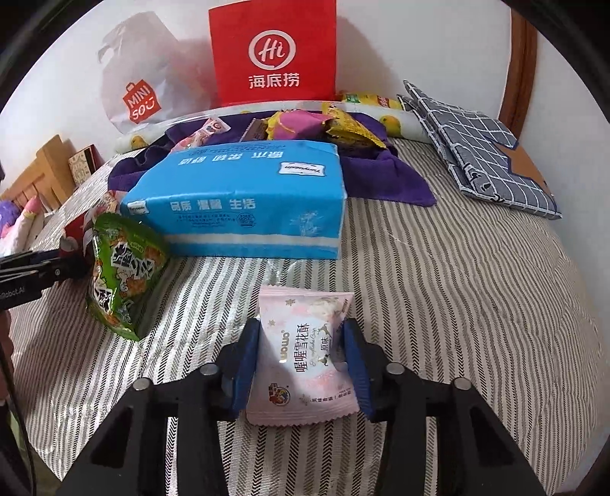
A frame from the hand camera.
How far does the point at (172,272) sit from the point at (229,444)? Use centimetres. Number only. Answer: 12.5
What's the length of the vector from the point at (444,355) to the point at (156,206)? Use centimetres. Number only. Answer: 20.2
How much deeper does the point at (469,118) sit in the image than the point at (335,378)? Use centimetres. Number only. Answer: 22.5
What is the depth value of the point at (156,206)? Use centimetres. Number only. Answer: 12.8
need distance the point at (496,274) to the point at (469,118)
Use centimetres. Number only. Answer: 40.2
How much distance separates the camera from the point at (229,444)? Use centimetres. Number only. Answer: 8.7
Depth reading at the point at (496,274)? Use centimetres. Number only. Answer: 15.3
